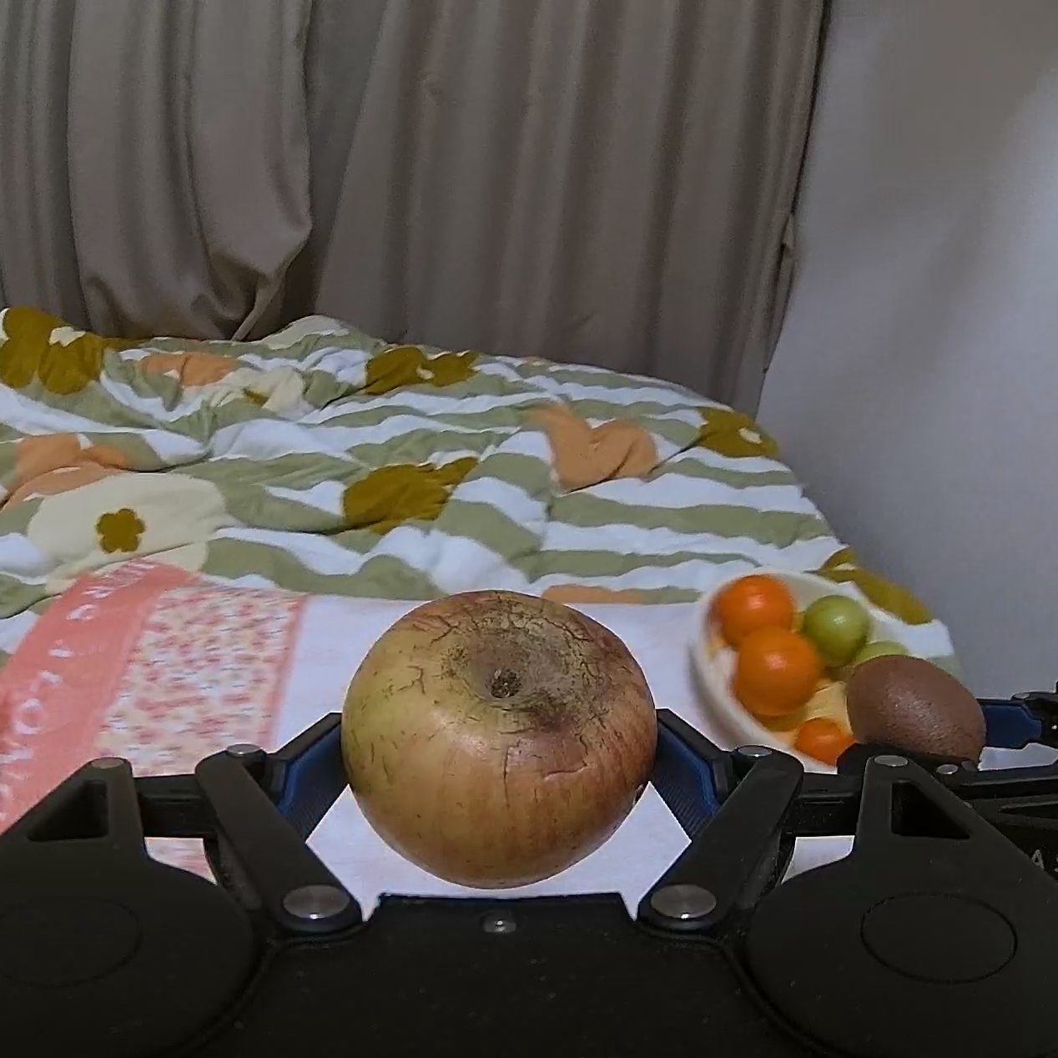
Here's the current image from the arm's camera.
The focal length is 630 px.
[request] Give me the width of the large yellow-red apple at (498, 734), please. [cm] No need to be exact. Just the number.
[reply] 6
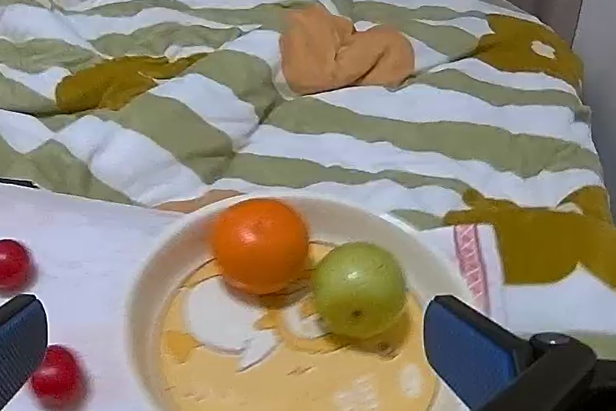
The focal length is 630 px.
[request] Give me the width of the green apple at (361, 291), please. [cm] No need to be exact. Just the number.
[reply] 5
